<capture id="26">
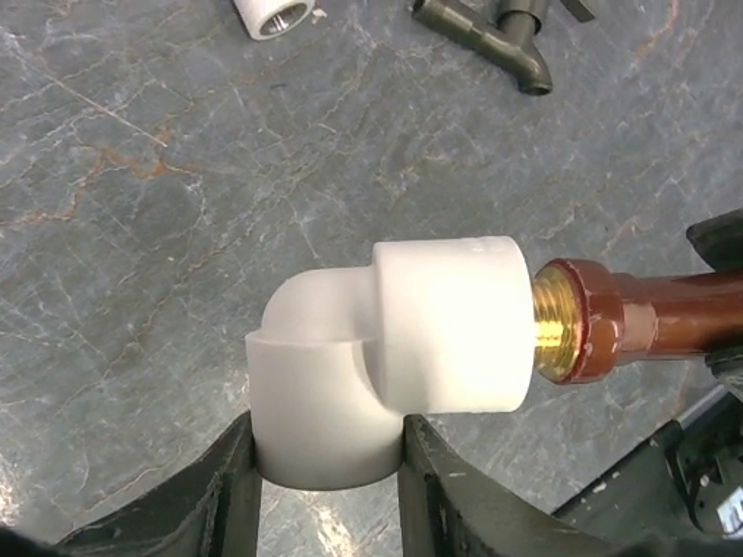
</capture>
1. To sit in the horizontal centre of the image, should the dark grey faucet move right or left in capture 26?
Left.
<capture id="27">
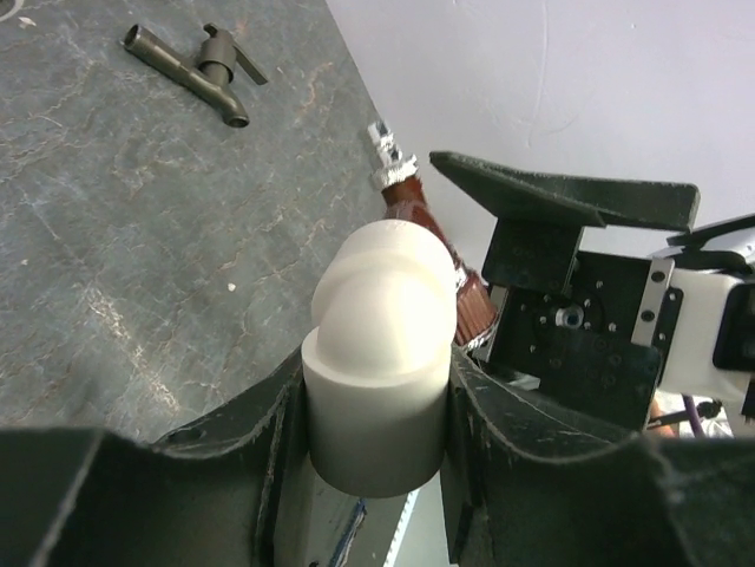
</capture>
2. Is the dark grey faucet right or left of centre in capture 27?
Left.
